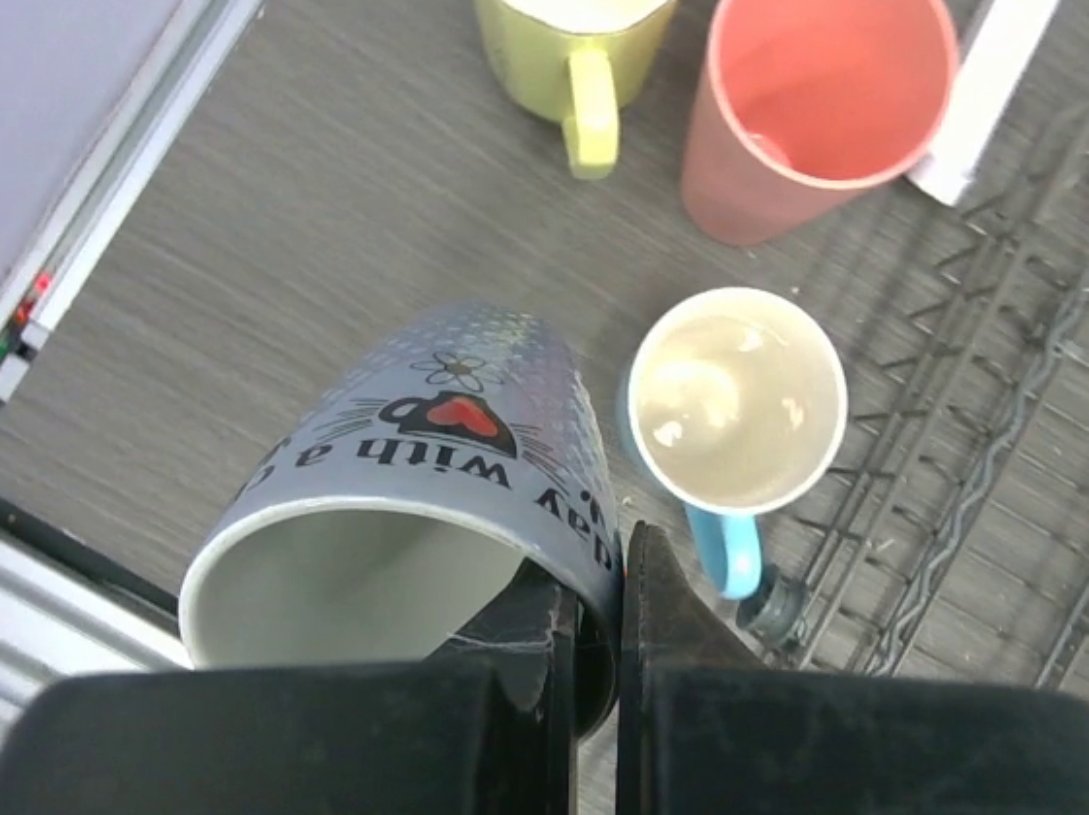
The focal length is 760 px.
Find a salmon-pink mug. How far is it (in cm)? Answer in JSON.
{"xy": [825, 84], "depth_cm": 31.9}
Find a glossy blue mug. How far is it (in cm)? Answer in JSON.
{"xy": [734, 398], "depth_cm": 36.6}
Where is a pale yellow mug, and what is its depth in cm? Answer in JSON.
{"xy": [571, 49], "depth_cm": 27.1}
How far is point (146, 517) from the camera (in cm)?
35.7
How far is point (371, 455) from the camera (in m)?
0.107
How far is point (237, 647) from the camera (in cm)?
12.6
